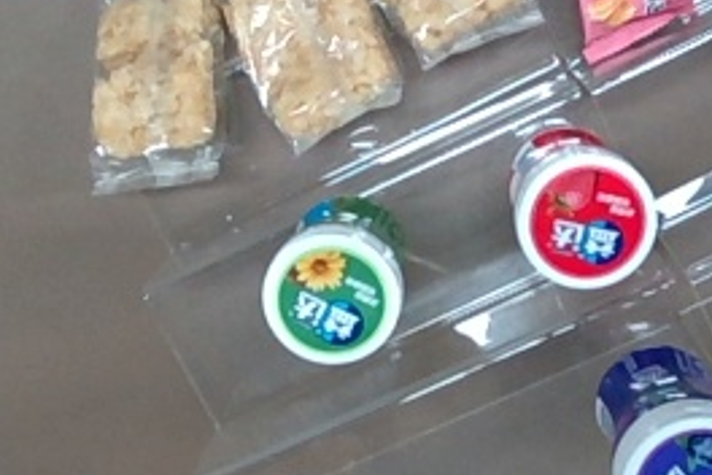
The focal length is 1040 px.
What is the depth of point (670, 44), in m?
0.512
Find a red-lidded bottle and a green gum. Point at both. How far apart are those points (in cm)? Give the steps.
Red-lidded bottle: at (583, 214), depth ~ 40.6 cm
Green gum: at (333, 292), depth ~ 41.3 cm
Offset across the image ~ 10.3 cm
Depth offset = 41.3 - 40.6 = 0.7 cm
Straight-line distance = sqrt(offset across the image**2 + depth offset**2) = sqrt(10.3**2 + 0.7**2) = 10.3 cm
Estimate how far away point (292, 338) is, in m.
0.419
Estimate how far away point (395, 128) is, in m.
0.564
